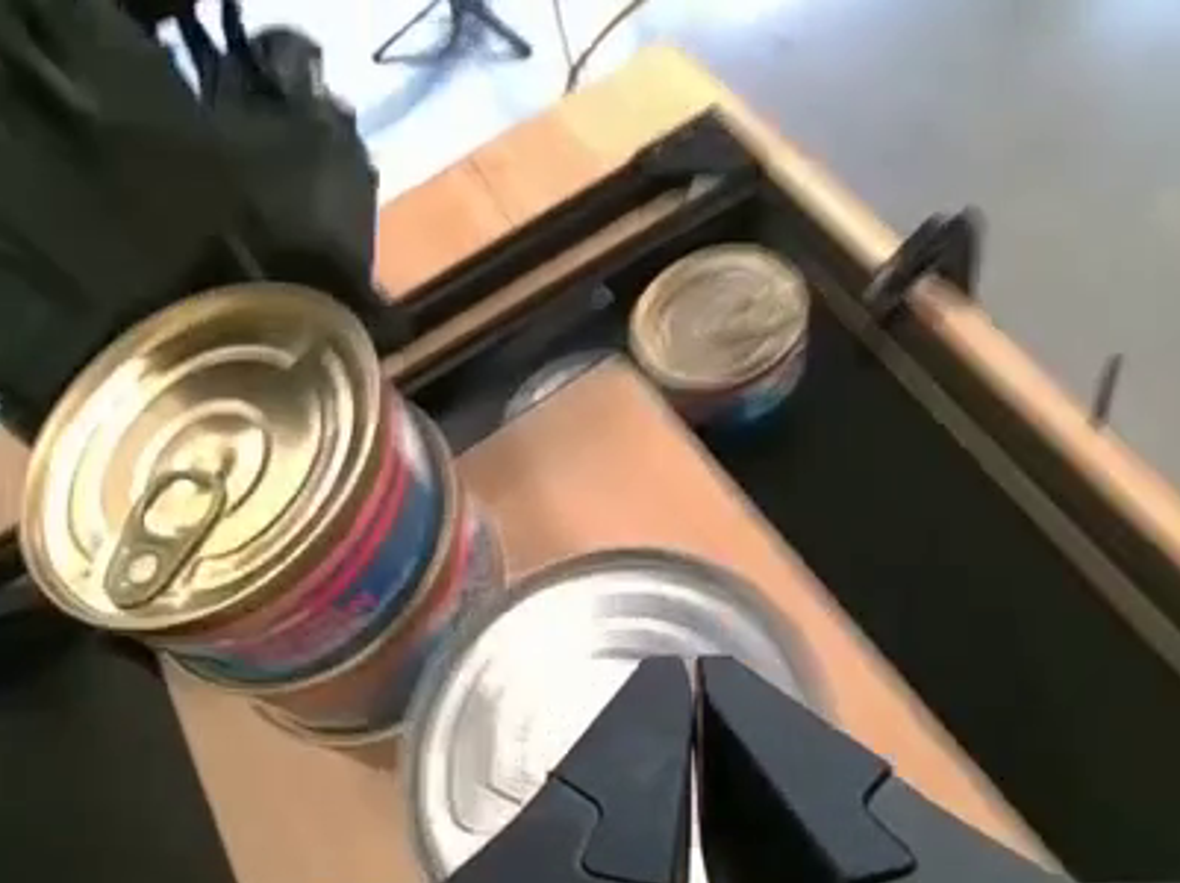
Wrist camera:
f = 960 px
Can you estimate how wide the can at (719, 313) actually is? In centimeters, please. 8.7 centimetres
Range to the tin at (228, 534)? In centimeters, please. 20.7 centimetres
